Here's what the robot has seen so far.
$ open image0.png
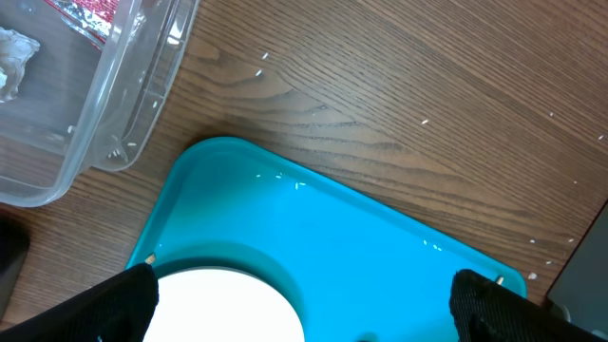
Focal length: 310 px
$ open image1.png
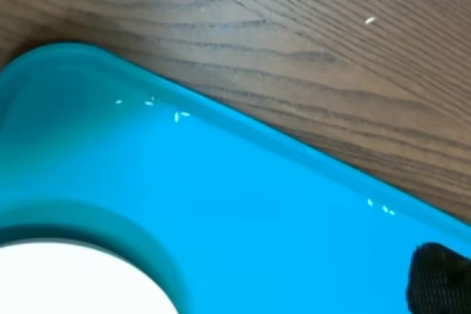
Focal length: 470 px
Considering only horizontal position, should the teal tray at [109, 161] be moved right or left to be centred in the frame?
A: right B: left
A: right
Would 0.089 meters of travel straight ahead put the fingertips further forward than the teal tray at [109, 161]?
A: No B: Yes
A: No
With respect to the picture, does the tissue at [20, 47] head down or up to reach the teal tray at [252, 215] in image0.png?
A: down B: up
A: down
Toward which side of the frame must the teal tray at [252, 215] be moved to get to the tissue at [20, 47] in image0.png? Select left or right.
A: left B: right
A: left
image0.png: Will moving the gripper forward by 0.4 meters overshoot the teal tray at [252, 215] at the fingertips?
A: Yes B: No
A: Yes
